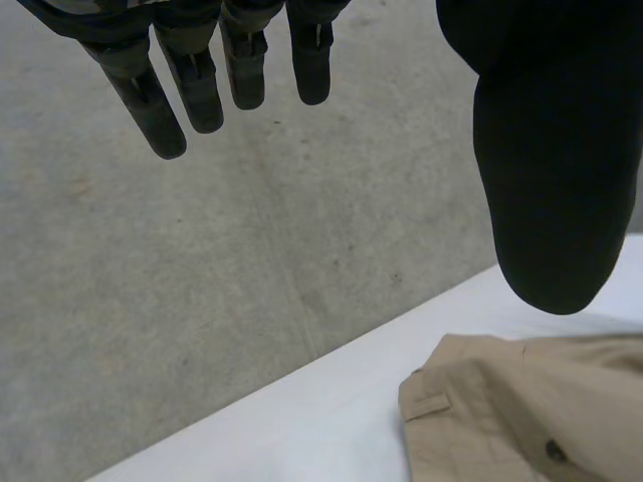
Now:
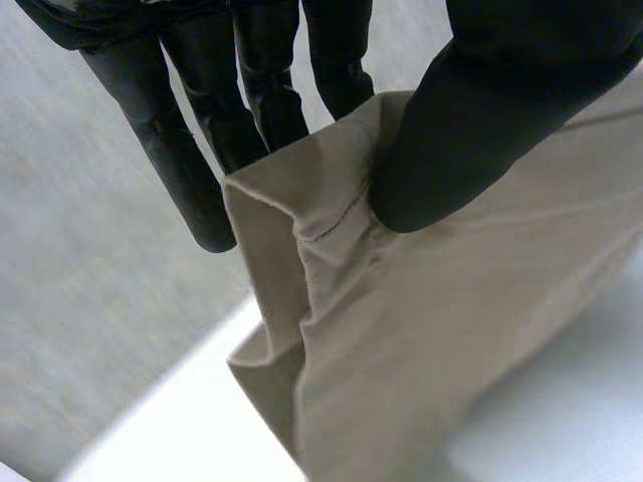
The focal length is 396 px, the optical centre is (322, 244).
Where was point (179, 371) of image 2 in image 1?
[148, 446]
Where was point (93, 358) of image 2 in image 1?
[63, 404]
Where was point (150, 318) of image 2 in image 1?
[140, 377]
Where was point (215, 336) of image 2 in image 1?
[201, 418]
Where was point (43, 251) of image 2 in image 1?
[62, 272]
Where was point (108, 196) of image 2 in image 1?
[148, 236]
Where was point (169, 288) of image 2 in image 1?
[172, 350]
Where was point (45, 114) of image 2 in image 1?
[122, 140]
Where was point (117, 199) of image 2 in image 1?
[156, 241]
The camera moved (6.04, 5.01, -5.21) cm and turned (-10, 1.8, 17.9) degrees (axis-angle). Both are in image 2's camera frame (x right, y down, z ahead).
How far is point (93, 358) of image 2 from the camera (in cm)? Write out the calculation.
In image 1: (63, 404)
Lens distortion: small
Without the rotation = (63, 404) rotated by (10, -1.8, -17.9) degrees = (112, 400)
Shift in y = 400 − 358 = 42 px
Pixels from centre = 400 − 244 = 156 px
Depth = (focal length × move down − pixels from centre × move ahead) / shift = (396 × 5.01 − 156 × (-5.21)) / 42 = (1983.96 − (-812.76)) / 42 = 2796.72 / 42 = 66.6 cm
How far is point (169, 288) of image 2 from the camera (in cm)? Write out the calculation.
In image 1: (172, 350)
Lens distortion: small
Without the rotation = (172, 350) rotated by (10, -1.8, -17.9) degrees = (192, 322)
Shift in y = 322 − 288 = 34 px
Pixels from centre = 322 − 244 = 78 px
Depth = (focal length × move down − pixels from centre × move ahead) / shift = (396 × 5.01 − 78 × (-5.21)) / 34 = (1983.96 − (-406.38)) / 34 = 2390.34 / 34 = 70.3 cm
